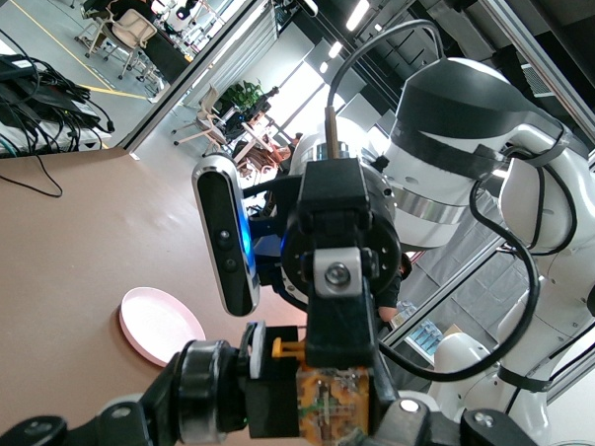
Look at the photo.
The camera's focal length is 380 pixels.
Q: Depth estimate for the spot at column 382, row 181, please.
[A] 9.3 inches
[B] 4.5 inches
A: [A]
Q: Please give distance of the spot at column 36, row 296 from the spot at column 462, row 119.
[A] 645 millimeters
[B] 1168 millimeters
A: [A]
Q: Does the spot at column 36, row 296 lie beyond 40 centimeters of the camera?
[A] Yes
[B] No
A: [A]
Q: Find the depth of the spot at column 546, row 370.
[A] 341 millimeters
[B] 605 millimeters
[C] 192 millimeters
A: [B]
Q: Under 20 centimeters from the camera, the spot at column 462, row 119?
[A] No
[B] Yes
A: [A]
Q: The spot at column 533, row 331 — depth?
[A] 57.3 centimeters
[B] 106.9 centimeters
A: [A]
